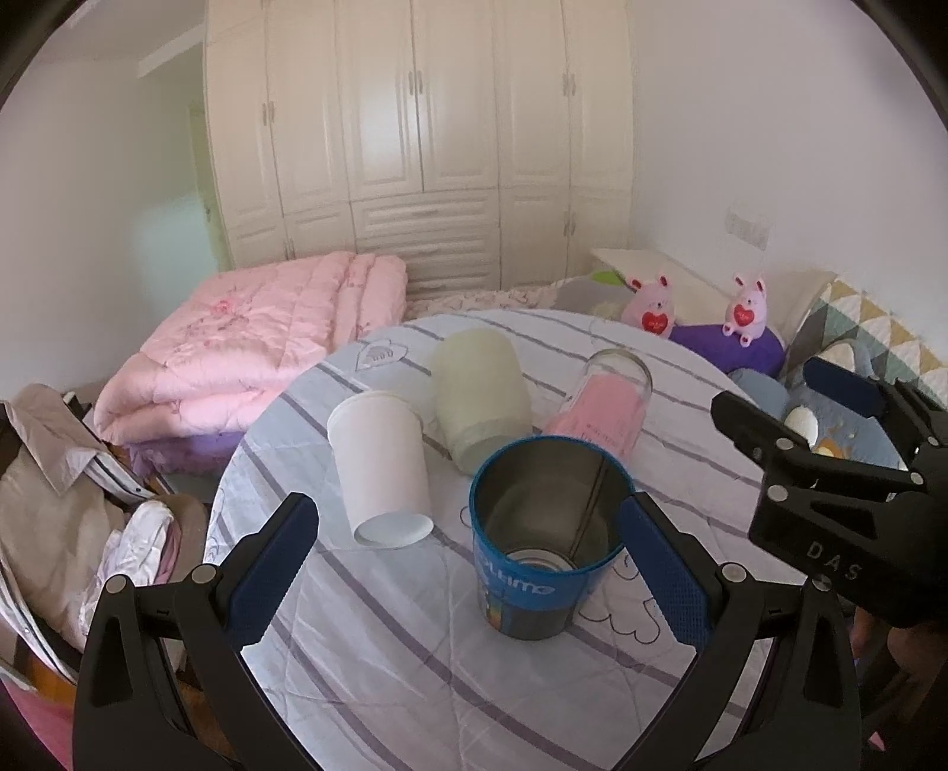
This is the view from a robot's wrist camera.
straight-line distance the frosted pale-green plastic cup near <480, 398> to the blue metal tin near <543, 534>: 0.105 m
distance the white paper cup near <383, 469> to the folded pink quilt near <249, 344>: 0.777 m
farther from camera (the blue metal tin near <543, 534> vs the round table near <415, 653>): The blue metal tin
